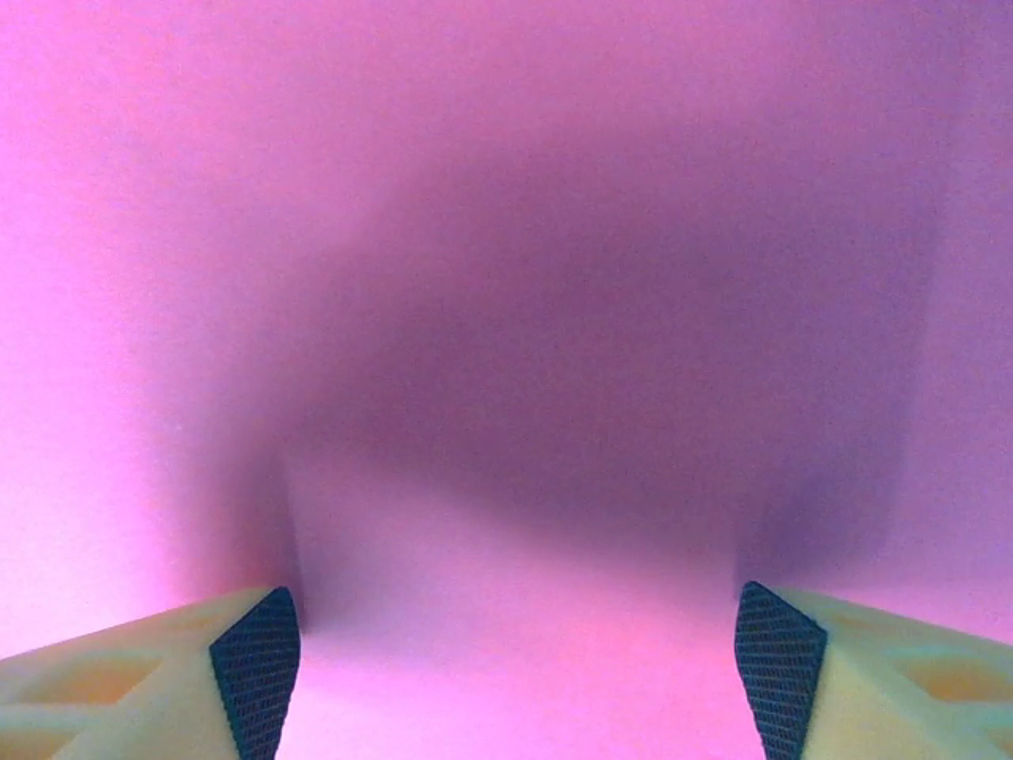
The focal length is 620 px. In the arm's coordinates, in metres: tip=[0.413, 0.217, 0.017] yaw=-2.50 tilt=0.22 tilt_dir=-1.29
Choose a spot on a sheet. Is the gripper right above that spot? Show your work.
Sheet: pixel (507, 317)
Spot straight below the gripper: (515, 595)
Error right in the picture: about -0.001 m
Error up in the picture: about 0.045 m
Picture right, in the arm's axes = (cos(yaw), sin(yaw)) = (cos(-2.50), sin(-2.50)) = (-0.801, -0.598)
Picture up, in the arm's axes = (-sin(yaw), cos(yaw)) = (0.598, -0.801)
Move = error right * picture right + error up * picture up = -0.001 * (-0.801, -0.598) + 0.045 * (0.598, -0.801) = (0.028, -0.035) m
Goal = tip + move = (0.413, 0.217) + (0.028, -0.035) = (0.441, 0.182) m
Distance to move = sqrt(0.028^2 + (-0.035)^2) = 0.045 m
Lined up (within 0.02 m)? 0.045 >= 0.02, so no
